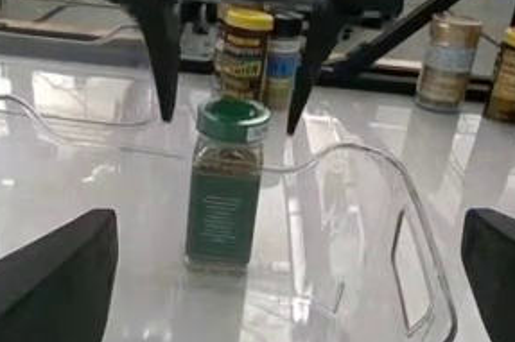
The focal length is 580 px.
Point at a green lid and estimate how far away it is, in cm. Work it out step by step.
Pixel: (232, 119)
Edges: (198, 120), (268, 120)
Size in pixels = 268 − 198 = 70 px
Physical size ≈ 4.2 cm
Depth = focal length × physical size ÷ size in pixels = 580 × 4.2 ÷ 70 = 34.8 cm
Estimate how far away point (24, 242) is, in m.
0.385
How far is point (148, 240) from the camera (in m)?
0.400
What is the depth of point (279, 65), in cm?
65.7
